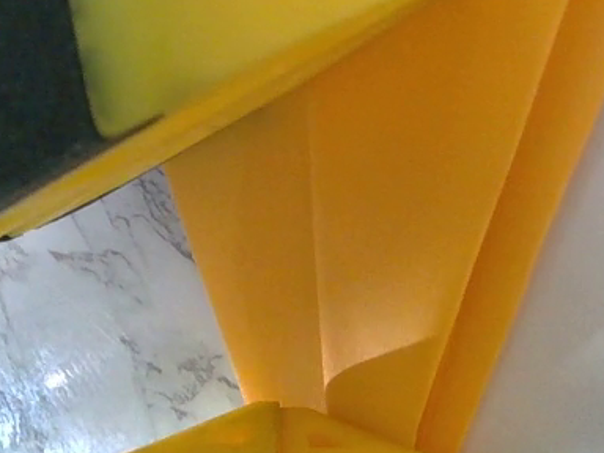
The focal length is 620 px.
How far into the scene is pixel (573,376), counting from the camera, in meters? 0.070 meters
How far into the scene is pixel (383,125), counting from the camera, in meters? 0.079 meters
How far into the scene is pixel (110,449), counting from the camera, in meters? 0.130 meters
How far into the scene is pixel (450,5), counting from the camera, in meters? 0.069 meters
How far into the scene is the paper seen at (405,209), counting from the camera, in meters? 0.080 meters
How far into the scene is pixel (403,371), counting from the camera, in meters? 0.084 meters
